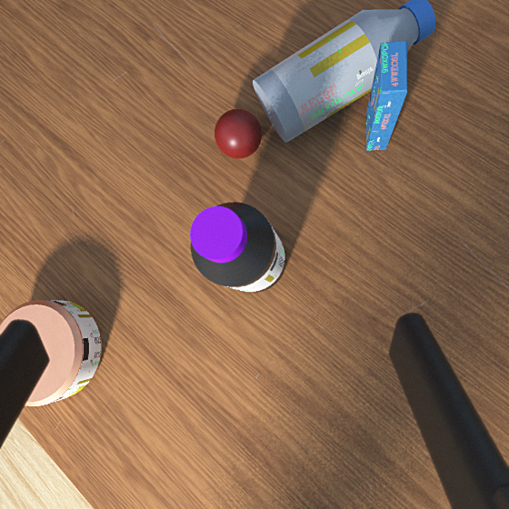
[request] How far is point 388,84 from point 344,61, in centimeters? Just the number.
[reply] 6
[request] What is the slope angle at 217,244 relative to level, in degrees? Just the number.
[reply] 0
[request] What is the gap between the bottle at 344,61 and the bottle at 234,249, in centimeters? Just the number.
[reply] 7
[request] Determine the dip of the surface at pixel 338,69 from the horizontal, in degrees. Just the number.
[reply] 29
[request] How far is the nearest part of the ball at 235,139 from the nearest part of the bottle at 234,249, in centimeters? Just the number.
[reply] 6
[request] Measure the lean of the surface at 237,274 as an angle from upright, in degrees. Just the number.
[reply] 32
